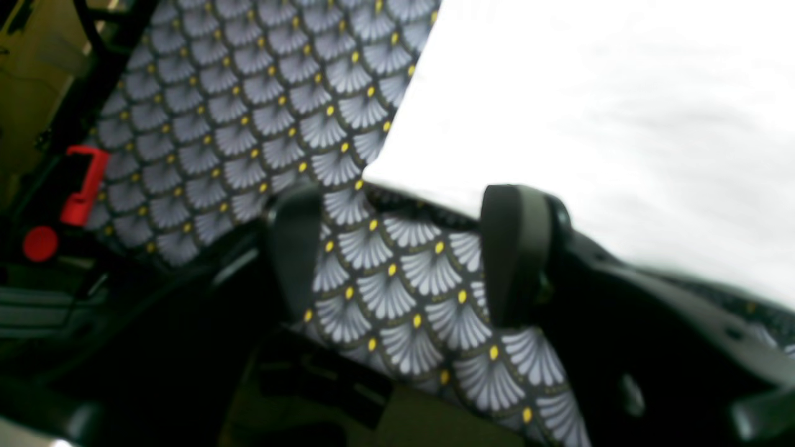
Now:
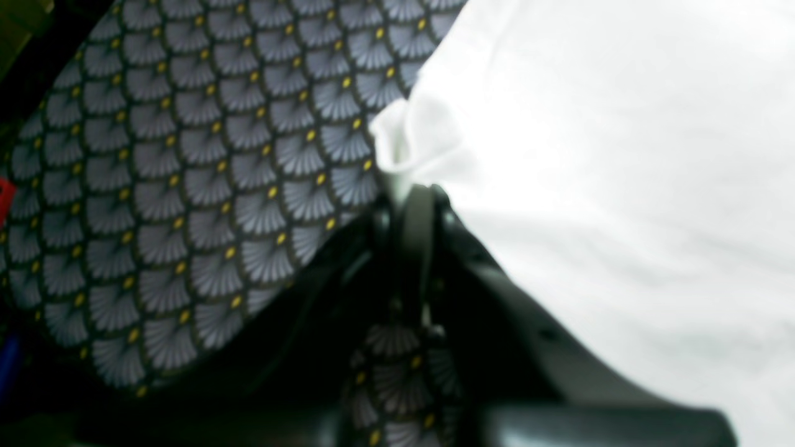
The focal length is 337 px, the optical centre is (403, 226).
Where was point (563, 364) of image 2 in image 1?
on the gripper
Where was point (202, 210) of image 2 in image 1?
[269, 137]
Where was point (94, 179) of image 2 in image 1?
[176, 133]
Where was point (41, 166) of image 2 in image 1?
[133, 133]
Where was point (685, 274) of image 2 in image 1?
[749, 95]
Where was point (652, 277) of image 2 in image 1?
[714, 104]
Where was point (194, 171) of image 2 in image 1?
[257, 107]
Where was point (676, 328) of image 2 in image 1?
[749, 147]
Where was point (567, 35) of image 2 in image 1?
out of view
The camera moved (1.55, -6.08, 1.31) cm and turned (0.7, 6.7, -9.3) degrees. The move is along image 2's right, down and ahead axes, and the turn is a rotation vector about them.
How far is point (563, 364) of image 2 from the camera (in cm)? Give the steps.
Same point in image 1: it moves with the camera, so can't triangulate
Depth by eye ≈ 5.5 cm
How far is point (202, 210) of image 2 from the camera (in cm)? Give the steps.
Same point in image 1: (269, 137)
Lens distortion: small
With the camera's turn undone = (269, 137) rotated by (-0.7, -6.7, 9.3) degrees = (239, 112)
Shift in y = 112 - 210 = -98 px
Pixels from centre = 112 - 226 = -114 px
Depth = (focal length * move down - pixels from centre * move ahead) / shift = (337 * (-6.08) - (-114) * 1.31) / (-98) = (-2048.96 - (-149.34)) / (-98) = -1899.62 / (-98) = 19.4 cm
